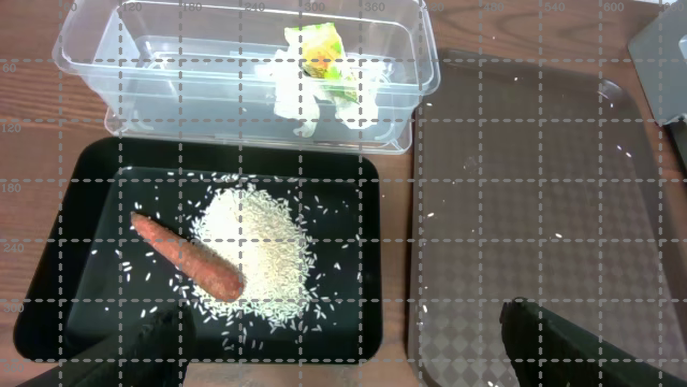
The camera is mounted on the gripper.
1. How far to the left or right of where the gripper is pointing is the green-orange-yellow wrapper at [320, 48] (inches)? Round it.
Left: 1 in
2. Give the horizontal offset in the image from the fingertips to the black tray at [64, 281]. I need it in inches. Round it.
Left: 9 in
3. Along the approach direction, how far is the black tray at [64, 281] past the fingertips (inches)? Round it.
6 in
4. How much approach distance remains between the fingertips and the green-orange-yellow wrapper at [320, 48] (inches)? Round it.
13 in
